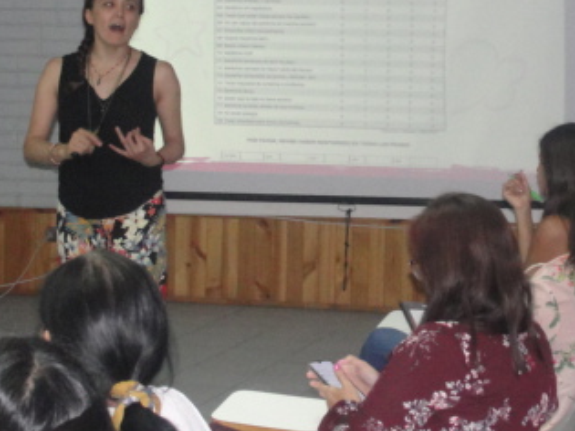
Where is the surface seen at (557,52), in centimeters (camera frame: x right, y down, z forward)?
(135, -81, 673)

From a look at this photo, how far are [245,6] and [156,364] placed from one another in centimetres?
501

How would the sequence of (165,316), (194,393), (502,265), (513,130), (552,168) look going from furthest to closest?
(513,130) > (194,393) > (552,168) > (502,265) > (165,316)

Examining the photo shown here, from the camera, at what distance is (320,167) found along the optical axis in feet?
23.1

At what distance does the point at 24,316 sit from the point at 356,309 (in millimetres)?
1739

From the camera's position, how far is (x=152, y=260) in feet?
13.5

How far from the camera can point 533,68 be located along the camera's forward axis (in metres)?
6.76

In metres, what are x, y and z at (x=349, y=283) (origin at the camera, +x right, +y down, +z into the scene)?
(0.33, 0.37, 7.32)

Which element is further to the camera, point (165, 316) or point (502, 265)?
point (502, 265)

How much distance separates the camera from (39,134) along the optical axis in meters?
4.25

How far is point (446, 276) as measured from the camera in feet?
9.30

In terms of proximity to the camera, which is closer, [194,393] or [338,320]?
[194,393]

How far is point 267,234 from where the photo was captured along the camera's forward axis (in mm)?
7353

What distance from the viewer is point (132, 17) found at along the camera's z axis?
4.23 m

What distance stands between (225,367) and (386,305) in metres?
1.40

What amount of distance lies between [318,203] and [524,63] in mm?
1291

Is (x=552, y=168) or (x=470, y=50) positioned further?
(x=470, y=50)

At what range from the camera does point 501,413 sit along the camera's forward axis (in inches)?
112

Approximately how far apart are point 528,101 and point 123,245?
3235mm

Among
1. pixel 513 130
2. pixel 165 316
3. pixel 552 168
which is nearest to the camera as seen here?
pixel 165 316

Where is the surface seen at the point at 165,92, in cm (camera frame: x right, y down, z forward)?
(-38, -39, 432)

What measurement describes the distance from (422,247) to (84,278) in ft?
3.00

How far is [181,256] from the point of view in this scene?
7.50 m
